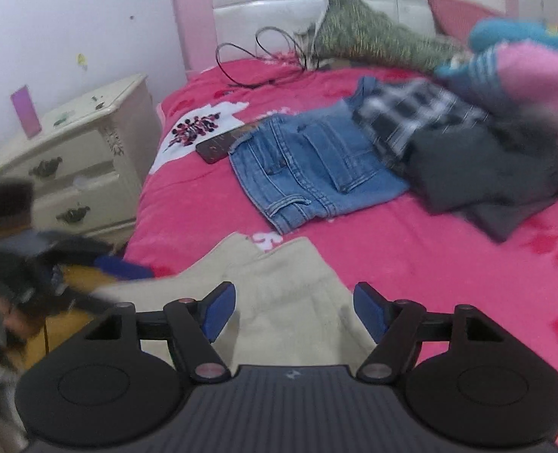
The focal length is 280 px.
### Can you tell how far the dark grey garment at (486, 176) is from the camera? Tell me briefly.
The dark grey garment at (486, 176) lies at roughly 287 mm from the camera.

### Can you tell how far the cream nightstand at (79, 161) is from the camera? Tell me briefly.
The cream nightstand at (79, 161) lies at roughly 627 mm from the camera.

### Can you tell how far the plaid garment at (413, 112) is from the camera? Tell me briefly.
The plaid garment at (413, 112) lies at roughly 352 mm from the camera.

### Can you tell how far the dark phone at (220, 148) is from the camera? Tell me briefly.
The dark phone at (220, 148) lies at roughly 444 mm from the camera.

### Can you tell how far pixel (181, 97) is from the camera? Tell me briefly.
Pixel (181, 97) lies at roughly 669 mm from the camera.

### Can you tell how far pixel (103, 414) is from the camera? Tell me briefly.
Pixel (103, 414) lies at roughly 36 mm from the camera.

